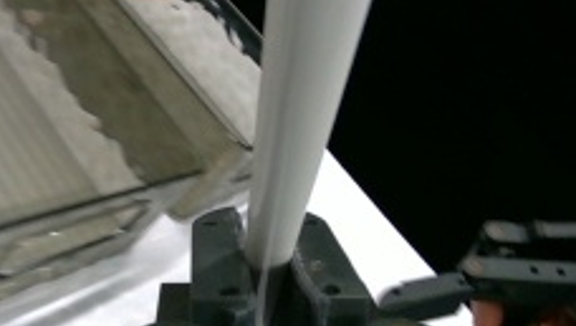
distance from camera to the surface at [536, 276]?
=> 9.2 in.
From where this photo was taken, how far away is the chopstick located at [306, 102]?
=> 2.6 in.
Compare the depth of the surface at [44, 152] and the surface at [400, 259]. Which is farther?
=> The surface at [400, 259].
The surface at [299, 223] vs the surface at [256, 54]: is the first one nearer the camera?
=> Yes.
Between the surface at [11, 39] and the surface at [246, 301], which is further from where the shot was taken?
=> The surface at [11, 39].
